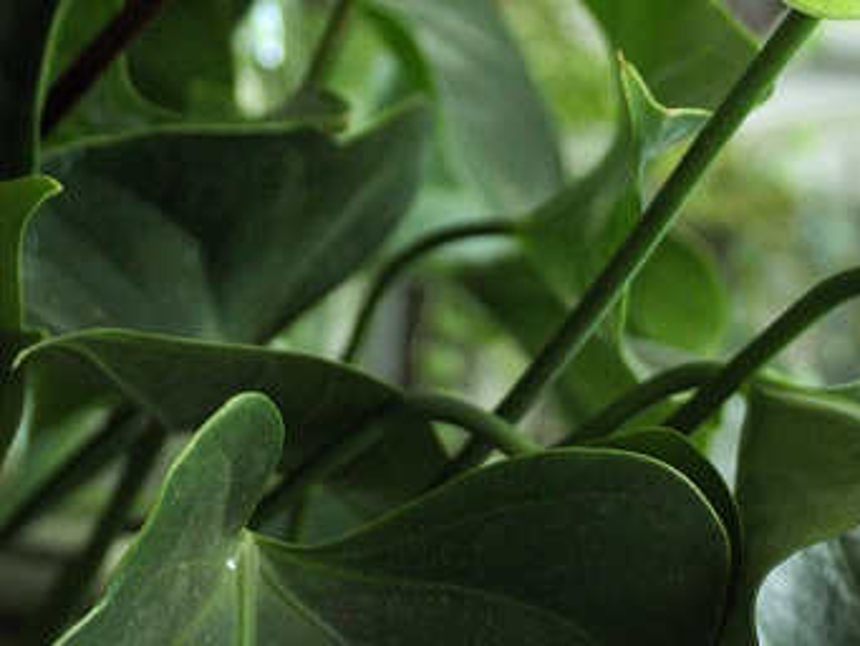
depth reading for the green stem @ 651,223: 555 millimetres
